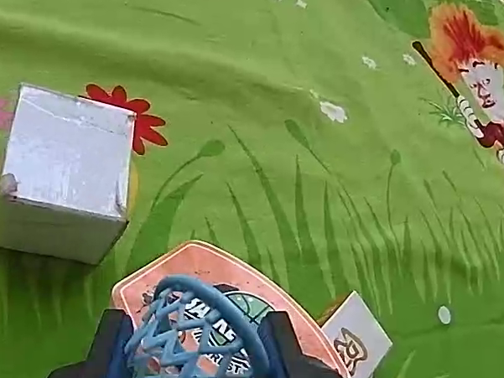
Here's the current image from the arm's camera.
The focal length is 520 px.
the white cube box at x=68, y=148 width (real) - 38 mm.
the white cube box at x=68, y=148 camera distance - 155 mm.
